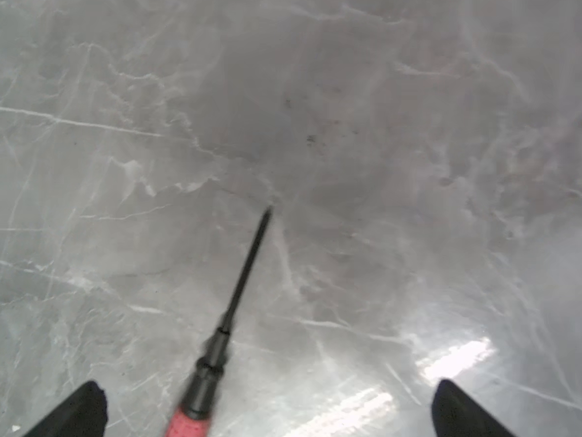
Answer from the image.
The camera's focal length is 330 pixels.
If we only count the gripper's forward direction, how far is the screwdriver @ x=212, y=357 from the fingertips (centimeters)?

That'd be 6.3 centimeters.

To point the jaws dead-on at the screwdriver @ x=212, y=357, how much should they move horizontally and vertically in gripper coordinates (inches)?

It's 0.9 inches to the left and 2.2 inches down.

